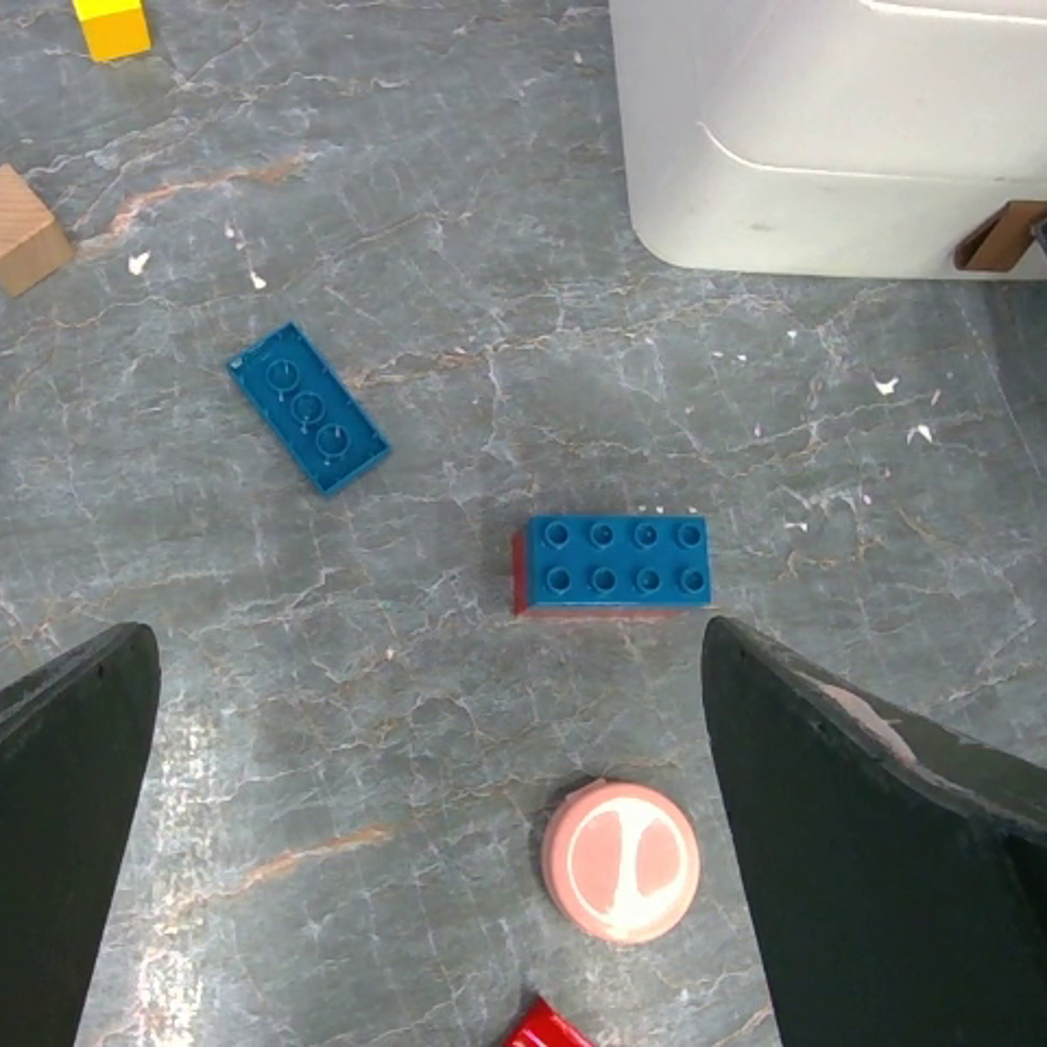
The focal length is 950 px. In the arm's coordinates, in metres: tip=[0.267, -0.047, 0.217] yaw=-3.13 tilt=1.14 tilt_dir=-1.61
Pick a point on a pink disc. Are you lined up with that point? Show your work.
Pink disc: at (618, 860)
Going straight down, the gripper lands at: (372, 717)
Error right in the image ~ 0.086 m
Error up in the image ~ -0.050 m
Image right, in the arm's axes = (cos(yaw), sin(yaw)) = (cos(-3.13), sin(-3.13)) = (-1.000, -0.012)
Image up, in the arm's axes = (-sin(yaw), cos(yaw)) = (0.012, -1.000)
Move = error right * image right + error up * image up = 0.086 * (-1.000, -0.012) + (-0.050) * (0.012, -1.000) = (-0.087, 0.049) m
Target = tip + move = (0.267, -0.047) + (-0.087, 0.049) = (0.180, 0.002) m
Length of the move = sqrt((-0.087)**2 + 0.049**2) = 0.100 m
Lined up (within 0.02 m)? 0.100 >= 0.02, so no
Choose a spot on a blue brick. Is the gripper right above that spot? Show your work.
Blue brick: at (337, 446)
Going straight down, the gripper lands at: (372, 717)
Error right in the image ~ -0.015 m
Error up in the image ~ 0.100 m
Image right, in the arm's axes = (cos(yaw), sin(yaw)) = (cos(-3.13), sin(-3.13)) = (-1.000, -0.012)
Image up, in the arm's axes = (-sin(yaw), cos(yaw)) = (0.012, -1.000)
Move = error right * image right + error up * image up = -0.015 * (-1.000, -0.012) + 0.100 * (0.012, -1.000) = (0.016, -0.100) m
Target = tip + move = (0.267, -0.047) + (0.016, -0.100) = (0.283, -0.147) m
Length of the move = sqrt(0.016**2 + (-0.100)**2) = 0.101 m
Lined up (within 0.02 m)? 0.101 >= 0.02, so no
